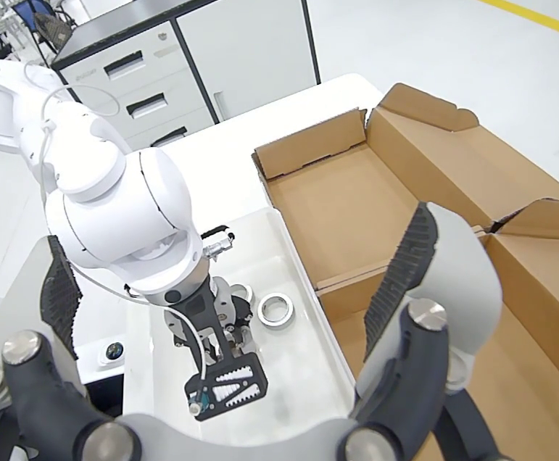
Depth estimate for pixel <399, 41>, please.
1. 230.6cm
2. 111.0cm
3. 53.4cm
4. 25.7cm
1.

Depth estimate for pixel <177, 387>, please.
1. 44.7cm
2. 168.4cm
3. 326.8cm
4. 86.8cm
1.

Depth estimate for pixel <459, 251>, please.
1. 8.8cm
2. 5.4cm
1.

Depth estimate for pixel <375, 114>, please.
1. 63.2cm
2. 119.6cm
1.

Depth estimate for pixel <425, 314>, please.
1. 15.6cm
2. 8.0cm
2.

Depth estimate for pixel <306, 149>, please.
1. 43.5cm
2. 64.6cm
2.

